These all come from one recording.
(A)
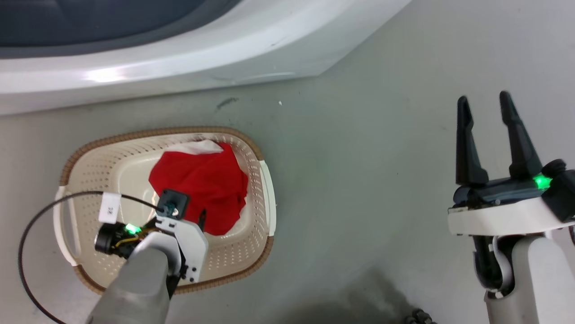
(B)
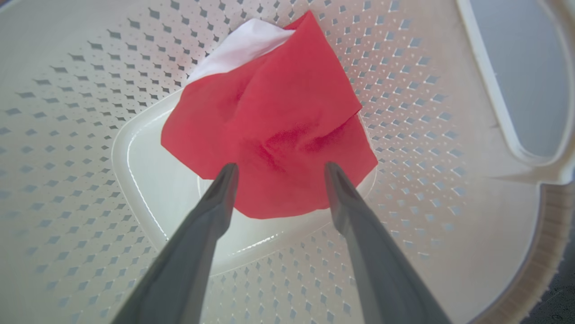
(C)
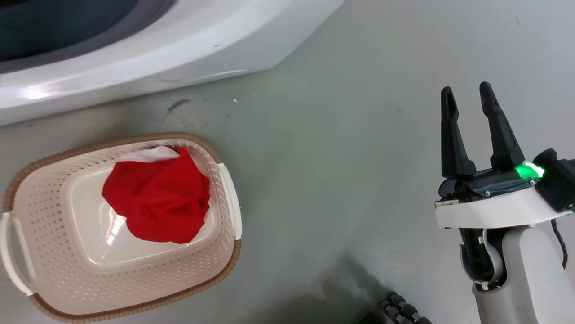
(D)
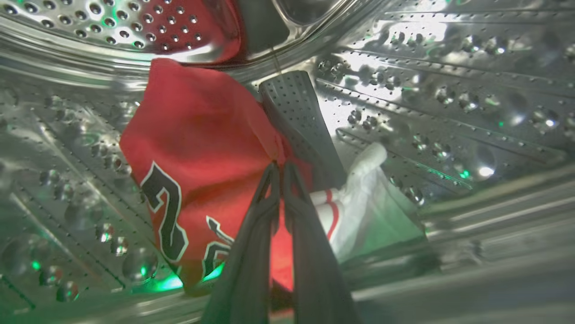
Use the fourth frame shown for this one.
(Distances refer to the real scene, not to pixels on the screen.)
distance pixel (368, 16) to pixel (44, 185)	36.0 centimeters
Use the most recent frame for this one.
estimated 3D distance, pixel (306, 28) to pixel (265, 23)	5.3 centimeters
